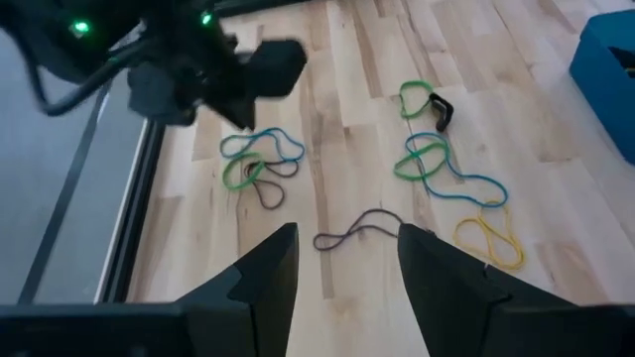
Input: Need the vertical delta between the gripper's pointing axis and the blue bin @ <605, 54> in gripper coordinates. Use cm. Return JSON. Count up as positive.
Output: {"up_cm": 6.8}
Input: Project the fingertip-to-blue bin @ <605, 54> vector onto the approach axis: how long is it? Use cm. Return JSON.
Output: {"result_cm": 28.5}
Input: left or right of the jaws: the blue bin @ <605, 54>
Return JSON.
Output: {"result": "right"}
